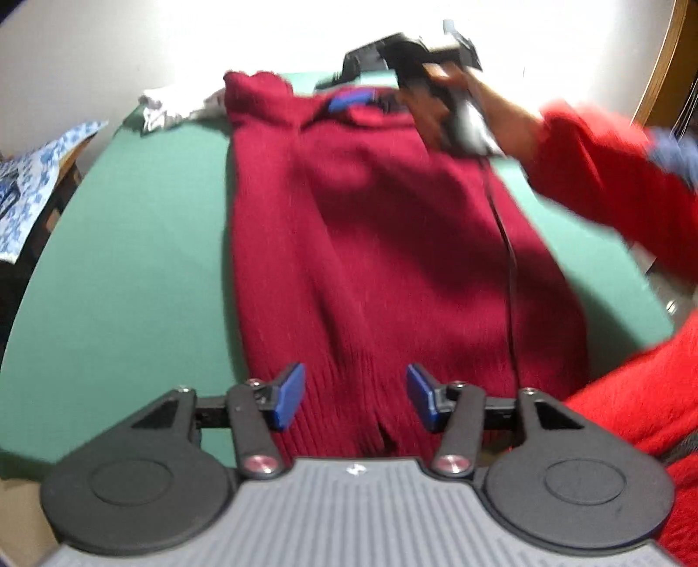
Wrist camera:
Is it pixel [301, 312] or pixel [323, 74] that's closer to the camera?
pixel [301, 312]
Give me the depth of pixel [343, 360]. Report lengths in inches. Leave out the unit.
8.6
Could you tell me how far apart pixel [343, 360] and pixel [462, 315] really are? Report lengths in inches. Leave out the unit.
4.1
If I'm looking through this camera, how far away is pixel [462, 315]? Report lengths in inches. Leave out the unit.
10.0
